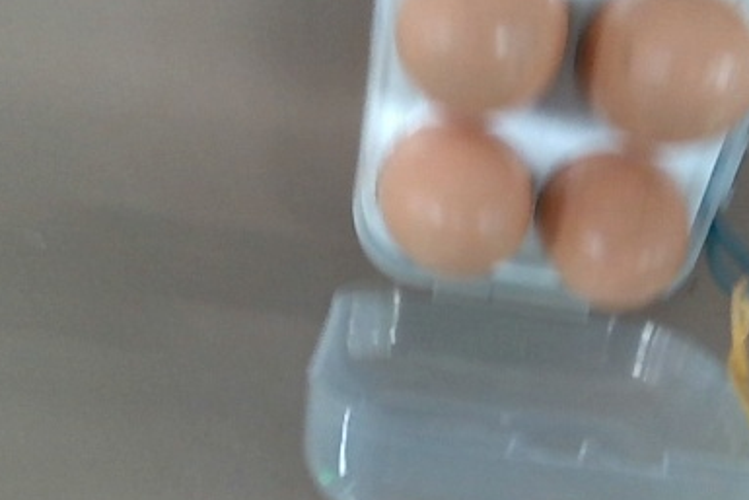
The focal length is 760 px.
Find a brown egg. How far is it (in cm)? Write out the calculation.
Position in the image: (481, 16)
Edges: (397, 14), (563, 47)
Size in the image = √((563 − 397)² + (47 − 14)²) = 169 px
Physical size ≈ 4.1 cm
Depth = focal length × physical size / size in the image = 760 × 4.1 / 169 = 18.4 cm
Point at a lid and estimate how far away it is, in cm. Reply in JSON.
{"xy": [477, 425], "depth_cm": 19.3}
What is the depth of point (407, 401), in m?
0.192
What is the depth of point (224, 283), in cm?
26.5
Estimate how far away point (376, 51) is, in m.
0.198
